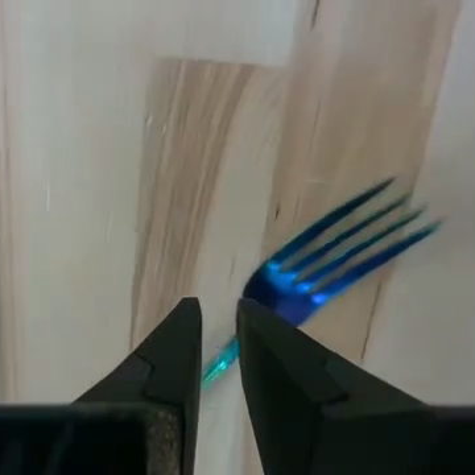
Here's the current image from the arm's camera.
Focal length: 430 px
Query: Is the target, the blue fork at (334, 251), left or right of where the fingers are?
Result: right
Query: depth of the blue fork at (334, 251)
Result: 14.1 centimetres
